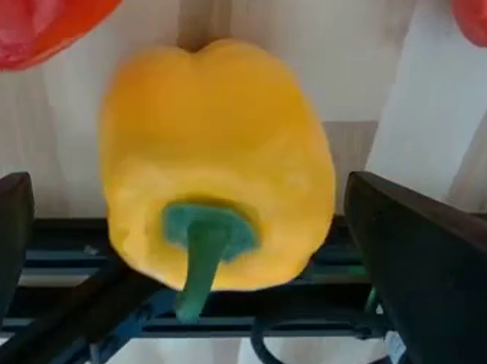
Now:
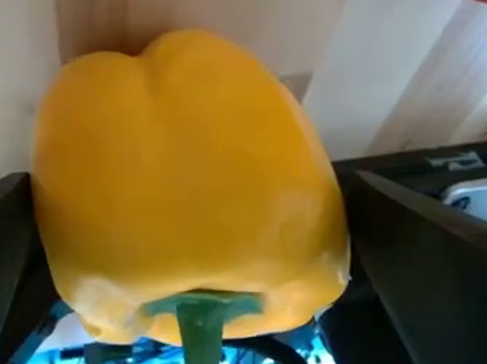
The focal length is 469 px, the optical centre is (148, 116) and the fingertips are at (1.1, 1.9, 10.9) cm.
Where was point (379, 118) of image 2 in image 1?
[450, 175]
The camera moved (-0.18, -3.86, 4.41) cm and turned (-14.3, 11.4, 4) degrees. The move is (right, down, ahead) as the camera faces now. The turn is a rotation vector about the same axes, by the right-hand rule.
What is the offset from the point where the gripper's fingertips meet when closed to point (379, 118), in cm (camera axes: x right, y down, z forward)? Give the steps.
Match in image 1: (450, 175)
Lens distortion: small
With the camera's turn undone = (450, 175) rotated by (14.3, -11.4, -4) degrees = (332, 41)
Parallax in y = 41 - 118 = -77 px
Pixels from centre = 41 - 116 = -75 px
Depth = (focal length * move down - pixels from centre * move ahead) / parallax = (469 * (-3.86) - (-75) * 4.41) / (-77) = (-1810.34 - (-330.75)) / (-77) = -1479.59 / (-77) = 19.2 cm
Right of the camera = (x - centre x) * depth / focal length = (379 - 148) * 19.2 / 469 = 9.5 cm
Down from the camera = (y - centre y) * depth / focal length = (118 - 116) * 19.2 / 469 = 0.1 cm
From the fingertips = (right, down, depth) - fingertips = (9.5, 0.1, 19.2) - (1.1, 1.9, 10.9) = (8.4, -1.8, 8.3) cm
Between the fingers? no
